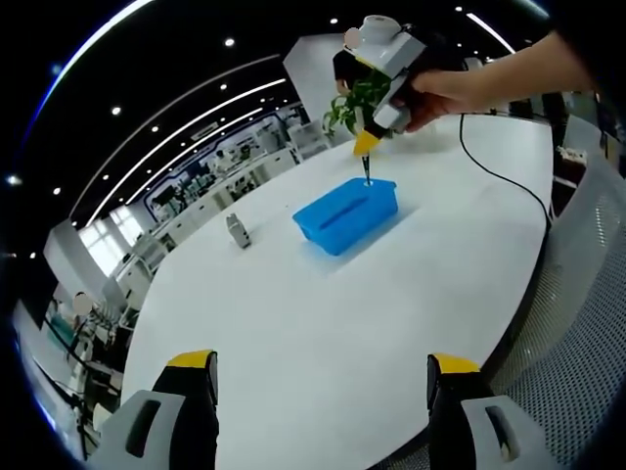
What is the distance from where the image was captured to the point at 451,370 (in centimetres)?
7.4

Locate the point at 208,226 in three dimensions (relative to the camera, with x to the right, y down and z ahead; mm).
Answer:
(-555, -131, 871)

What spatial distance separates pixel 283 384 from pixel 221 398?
0.316 feet

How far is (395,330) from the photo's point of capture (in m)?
0.193

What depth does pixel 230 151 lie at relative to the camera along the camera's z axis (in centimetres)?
437.3

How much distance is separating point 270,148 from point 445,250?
11.248ft

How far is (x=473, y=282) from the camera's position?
19.0 cm

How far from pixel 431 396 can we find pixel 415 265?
19.4cm

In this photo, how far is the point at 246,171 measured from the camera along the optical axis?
8.458 feet

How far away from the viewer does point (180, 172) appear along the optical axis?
4061 millimetres

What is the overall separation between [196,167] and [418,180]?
18.187ft

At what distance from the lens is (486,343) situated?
136mm

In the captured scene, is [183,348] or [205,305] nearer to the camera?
[183,348]

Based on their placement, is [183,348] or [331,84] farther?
[331,84]

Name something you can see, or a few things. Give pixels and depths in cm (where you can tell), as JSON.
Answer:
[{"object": "container", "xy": [337, 236], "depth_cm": 30.7}, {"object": "tweezers", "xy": [367, 171]}]

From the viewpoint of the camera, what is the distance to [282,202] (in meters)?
0.653

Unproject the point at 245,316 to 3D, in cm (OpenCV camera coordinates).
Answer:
(-12.3, 9.8, 29.6)

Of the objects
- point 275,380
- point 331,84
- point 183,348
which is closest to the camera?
point 275,380
